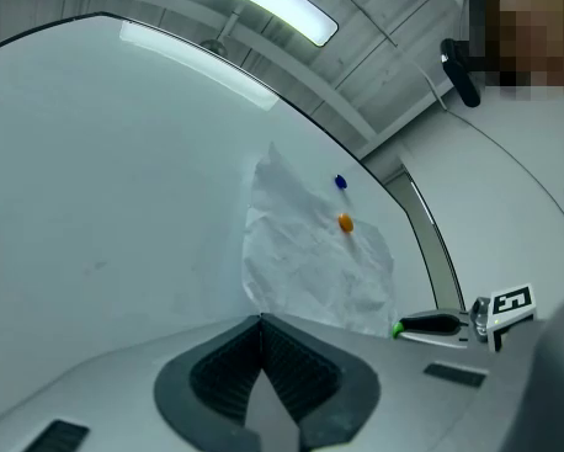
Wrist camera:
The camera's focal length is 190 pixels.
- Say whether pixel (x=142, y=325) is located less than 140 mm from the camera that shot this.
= Yes.
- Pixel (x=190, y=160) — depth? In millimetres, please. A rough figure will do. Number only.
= 151
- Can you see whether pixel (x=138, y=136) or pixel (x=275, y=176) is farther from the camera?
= pixel (x=275, y=176)
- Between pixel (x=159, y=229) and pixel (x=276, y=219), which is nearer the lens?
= pixel (x=159, y=229)
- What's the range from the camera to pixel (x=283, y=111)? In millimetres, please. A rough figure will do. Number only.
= 354
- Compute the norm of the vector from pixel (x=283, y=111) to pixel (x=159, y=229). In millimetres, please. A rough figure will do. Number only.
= 357
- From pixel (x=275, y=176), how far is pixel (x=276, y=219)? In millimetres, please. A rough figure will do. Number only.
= 63
